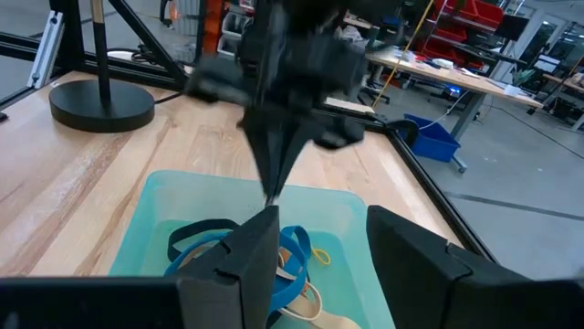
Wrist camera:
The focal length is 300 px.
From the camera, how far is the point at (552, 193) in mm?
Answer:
about 2792 mm
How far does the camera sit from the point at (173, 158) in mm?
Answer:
about 457 mm
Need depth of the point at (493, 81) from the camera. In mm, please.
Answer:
about 2685 mm
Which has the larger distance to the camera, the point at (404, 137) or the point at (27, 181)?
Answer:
the point at (404, 137)
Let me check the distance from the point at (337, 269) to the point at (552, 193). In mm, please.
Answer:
about 3420 mm
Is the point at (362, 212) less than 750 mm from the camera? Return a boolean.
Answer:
true
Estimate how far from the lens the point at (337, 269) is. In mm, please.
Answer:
about 362 mm
